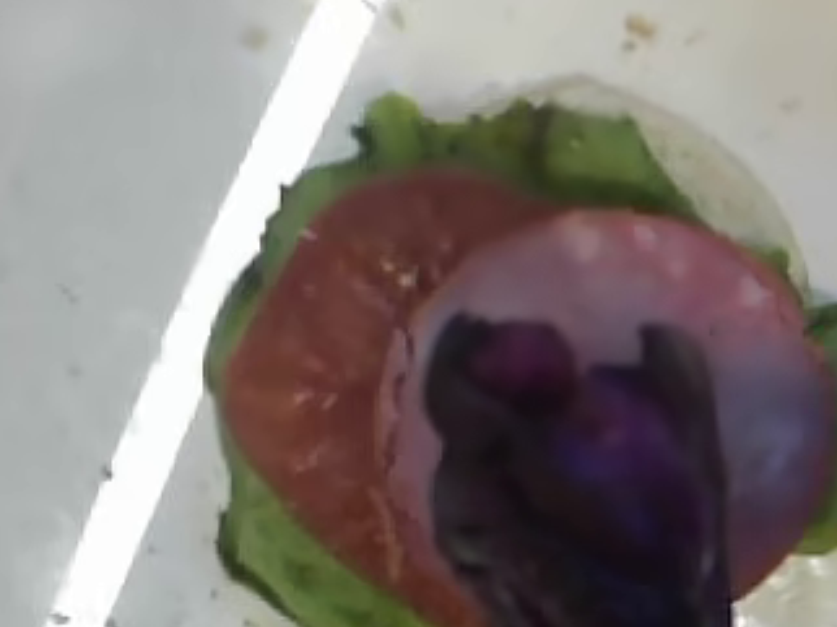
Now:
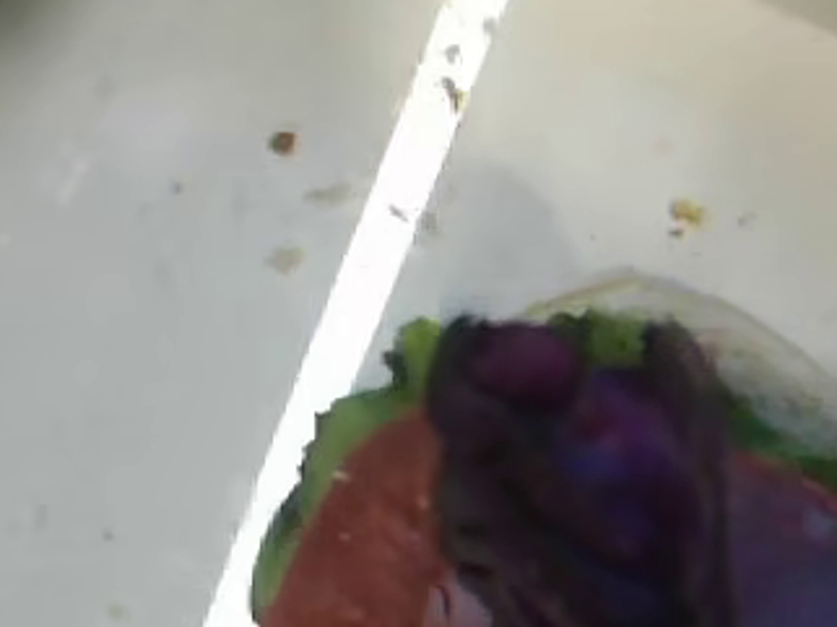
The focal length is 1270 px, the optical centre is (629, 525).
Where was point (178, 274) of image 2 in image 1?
[148, 39]
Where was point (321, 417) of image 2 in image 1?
[286, 189]
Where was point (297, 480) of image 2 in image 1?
[260, 247]
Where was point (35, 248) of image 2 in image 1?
[7, 1]
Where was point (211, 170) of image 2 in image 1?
out of view
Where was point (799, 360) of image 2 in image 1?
[736, 168]
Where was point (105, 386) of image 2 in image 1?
[69, 144]
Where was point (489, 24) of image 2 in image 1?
out of view
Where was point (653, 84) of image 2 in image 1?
out of view
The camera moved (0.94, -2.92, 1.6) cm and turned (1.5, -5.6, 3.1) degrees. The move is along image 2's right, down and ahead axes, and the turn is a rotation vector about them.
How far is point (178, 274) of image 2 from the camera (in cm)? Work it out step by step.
Same point in image 1: (148, 39)
Lens distortion: small
Without the rotation = (148, 39) rotated by (-1.5, 5.6, -3.1) degrees = (266, 114)
Disparity in y = 114 - 274 = -160 px
Pixels from centre = 114 - 525 = -411 px
Depth = (focal length * move down - pixels from centre * move ahead) / disparity = (1270 * (-2.92) - (-411) * 1.6) / (-160) = (-3708.4 - (-657.6)) / (-160) = -3050.8 / (-160) = 19.1 cm
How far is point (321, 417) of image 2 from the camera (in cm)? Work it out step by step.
Same point in image 1: (286, 189)
Lens distortion: small
Without the rotation = (286, 189) rotated by (-1.5, 5.6, -3.1) degrees = (402, 246)
Disparity in y = 246 - 417 = -171 px
Pixels from centre = 246 - 525 = -279 px
Depth = (focal length * move down - pixels from centre * move ahead) / disparity = (1270 * (-2.92) - (-279) * 1.6) / (-171) = (-3708.4 - (-446.4)) / (-171) = -3262 / (-171) = 19.1 cm
